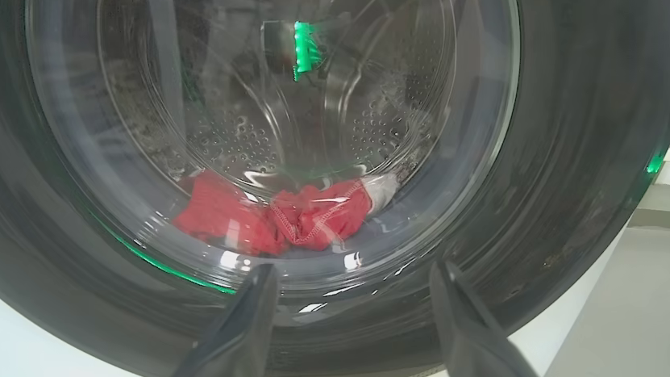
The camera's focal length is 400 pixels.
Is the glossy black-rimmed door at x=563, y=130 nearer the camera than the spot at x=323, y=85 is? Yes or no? Yes
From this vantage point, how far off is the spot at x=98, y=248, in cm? Approximately 29.1 centimetres
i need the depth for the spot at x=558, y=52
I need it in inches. Approximately 9.1 inches
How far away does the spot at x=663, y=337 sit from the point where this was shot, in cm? Approximately 77.2 centimetres
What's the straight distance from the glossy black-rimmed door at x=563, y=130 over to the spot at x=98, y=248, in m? Approximately 0.332 metres
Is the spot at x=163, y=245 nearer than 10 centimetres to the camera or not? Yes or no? No
